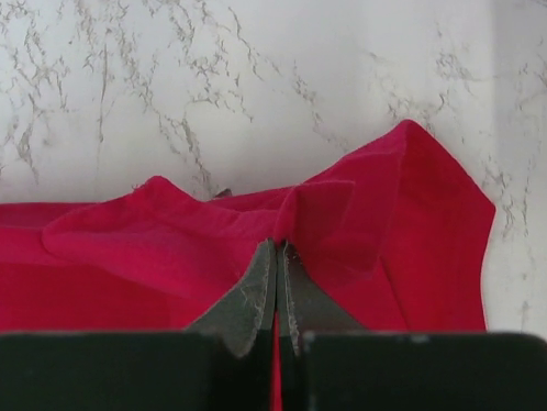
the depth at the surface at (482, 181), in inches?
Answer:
Approximately 11.5 in.
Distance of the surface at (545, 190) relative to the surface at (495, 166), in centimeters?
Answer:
Approximately 3.5 cm.
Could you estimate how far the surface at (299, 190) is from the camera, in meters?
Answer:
Approximately 0.159 m.
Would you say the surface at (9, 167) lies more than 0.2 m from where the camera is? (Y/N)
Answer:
Y.
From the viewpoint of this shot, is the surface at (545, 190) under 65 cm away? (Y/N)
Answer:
Y.
